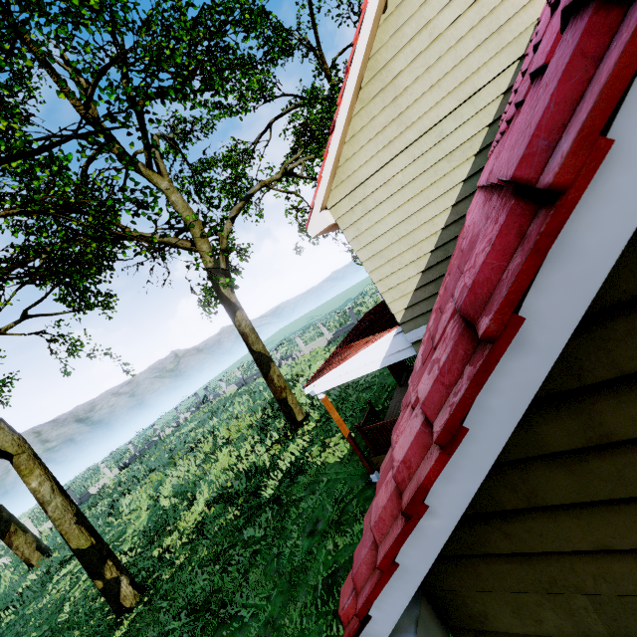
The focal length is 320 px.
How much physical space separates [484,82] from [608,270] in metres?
5.53

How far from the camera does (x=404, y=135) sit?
542 centimetres

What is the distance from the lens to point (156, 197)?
1019cm

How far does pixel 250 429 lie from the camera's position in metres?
18.0

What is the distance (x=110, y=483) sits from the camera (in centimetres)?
2950

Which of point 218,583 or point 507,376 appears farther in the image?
point 218,583

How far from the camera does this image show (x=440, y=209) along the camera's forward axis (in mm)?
5590

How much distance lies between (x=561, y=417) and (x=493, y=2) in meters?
5.94

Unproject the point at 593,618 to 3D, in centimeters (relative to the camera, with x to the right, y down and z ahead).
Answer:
(125, 137, 145)

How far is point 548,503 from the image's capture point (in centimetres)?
136

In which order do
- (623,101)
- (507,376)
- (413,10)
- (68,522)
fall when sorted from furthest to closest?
(68,522)
(413,10)
(507,376)
(623,101)

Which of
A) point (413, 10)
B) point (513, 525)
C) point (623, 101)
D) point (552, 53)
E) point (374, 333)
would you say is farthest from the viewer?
point (374, 333)

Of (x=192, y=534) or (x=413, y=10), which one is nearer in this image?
(x=413, y=10)

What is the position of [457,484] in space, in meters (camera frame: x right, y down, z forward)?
(0.51, 0.61, 1.17)

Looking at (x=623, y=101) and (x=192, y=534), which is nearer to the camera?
(x=623, y=101)

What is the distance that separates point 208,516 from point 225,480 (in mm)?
1941

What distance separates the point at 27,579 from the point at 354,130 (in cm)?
2630

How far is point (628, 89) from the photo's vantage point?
670 millimetres

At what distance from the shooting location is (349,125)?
18.7 ft

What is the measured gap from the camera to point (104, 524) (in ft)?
64.2

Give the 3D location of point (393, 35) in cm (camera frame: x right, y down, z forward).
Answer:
(118, -446, 501)

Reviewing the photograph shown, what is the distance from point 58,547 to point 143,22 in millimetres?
28306

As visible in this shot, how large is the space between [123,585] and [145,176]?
50.4 feet
